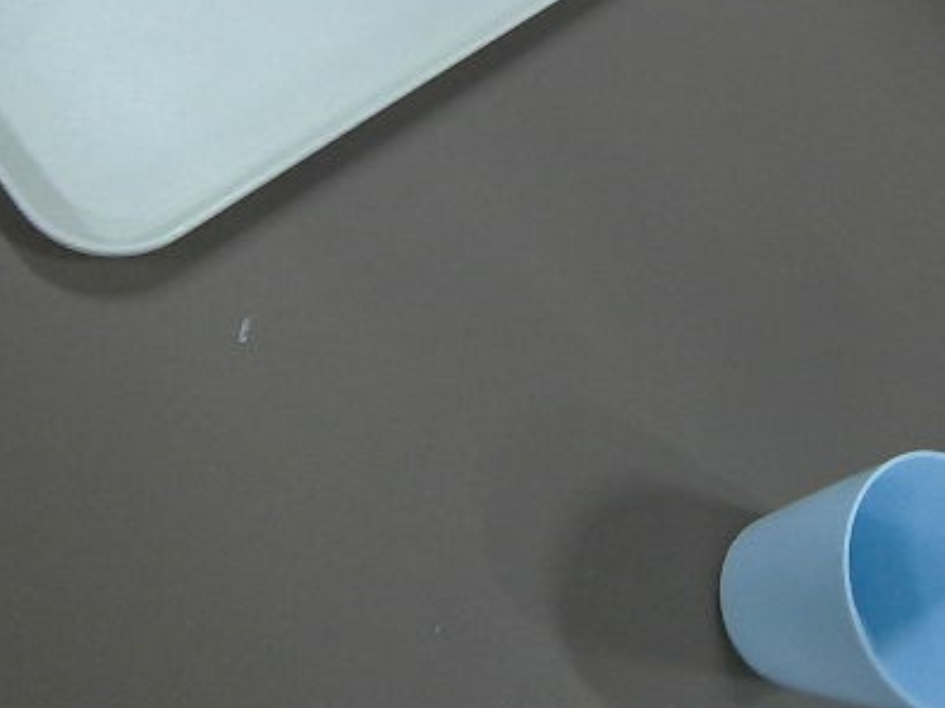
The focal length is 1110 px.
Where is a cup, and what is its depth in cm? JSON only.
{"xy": [893, 591], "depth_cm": 38.6}
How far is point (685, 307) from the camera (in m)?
0.432
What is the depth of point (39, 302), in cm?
34.5
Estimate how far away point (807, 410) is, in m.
0.435
